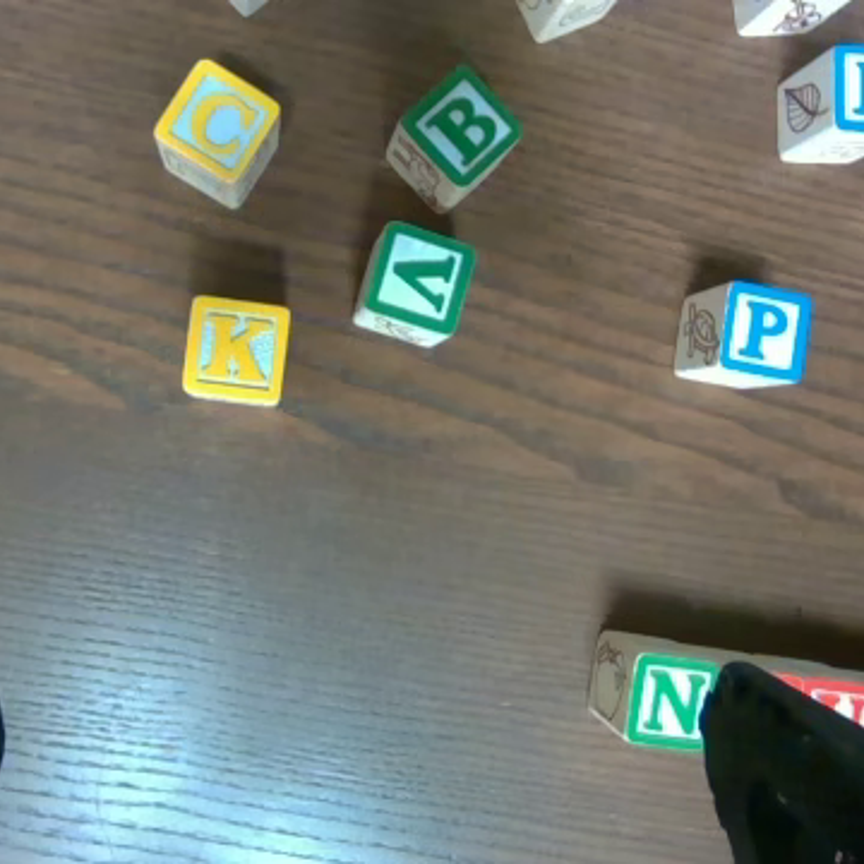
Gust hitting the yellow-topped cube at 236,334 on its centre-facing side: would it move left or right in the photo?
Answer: left
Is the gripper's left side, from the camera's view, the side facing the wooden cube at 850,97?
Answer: no
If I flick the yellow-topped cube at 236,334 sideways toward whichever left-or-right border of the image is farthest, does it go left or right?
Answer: right
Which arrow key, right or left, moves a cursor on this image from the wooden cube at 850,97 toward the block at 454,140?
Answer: left
